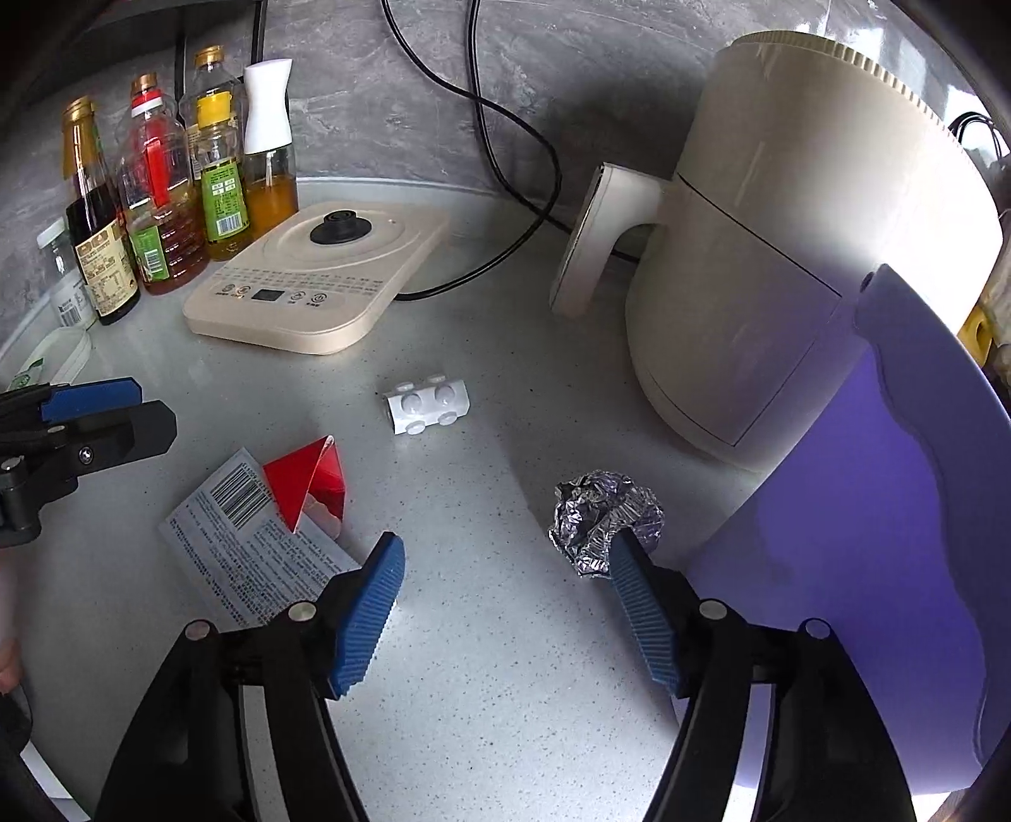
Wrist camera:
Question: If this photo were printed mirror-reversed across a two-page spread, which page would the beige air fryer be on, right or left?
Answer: left

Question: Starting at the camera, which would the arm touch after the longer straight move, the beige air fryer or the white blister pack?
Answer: the white blister pack

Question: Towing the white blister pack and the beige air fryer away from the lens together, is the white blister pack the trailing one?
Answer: no

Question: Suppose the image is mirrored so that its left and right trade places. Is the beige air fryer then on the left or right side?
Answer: left

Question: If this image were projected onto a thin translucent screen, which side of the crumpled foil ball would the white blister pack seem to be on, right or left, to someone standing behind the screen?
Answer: right

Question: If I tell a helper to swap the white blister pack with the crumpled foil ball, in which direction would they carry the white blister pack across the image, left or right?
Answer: right

